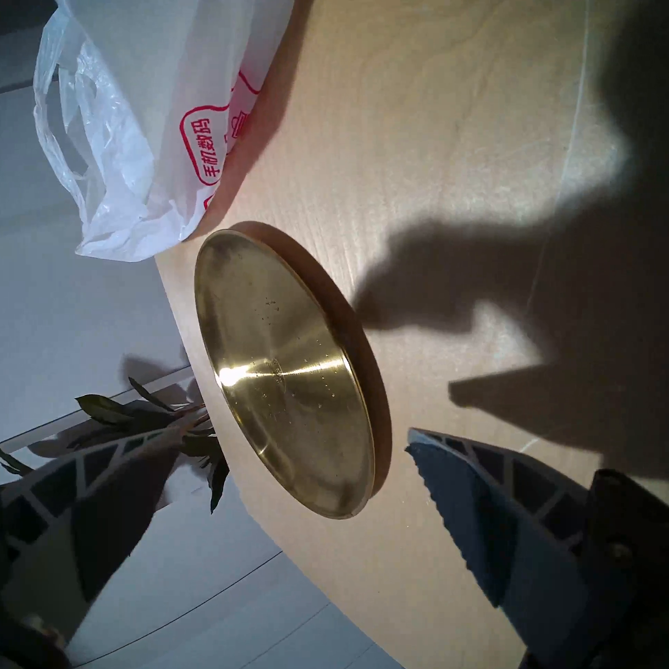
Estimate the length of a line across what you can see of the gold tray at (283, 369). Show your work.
Physical size: about 20.8 cm
Opposite edges: (209, 236), (360, 510)
Size in pixels = sqrt((360 - 209)^2 + (510 - 236)^2) = 313 px
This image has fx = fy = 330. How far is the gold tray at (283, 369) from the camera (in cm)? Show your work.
Distance = focal length * physical size / size in pixels = 330 * 20.8 / 313 = 21.9 cm
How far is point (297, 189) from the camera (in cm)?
17.1
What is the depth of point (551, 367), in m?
0.100
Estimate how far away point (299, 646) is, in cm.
167.5
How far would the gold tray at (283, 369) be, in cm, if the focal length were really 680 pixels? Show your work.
Distance = focal length * physical size / size in pixels = 680 * 20.8 / 313 = 45.2 cm
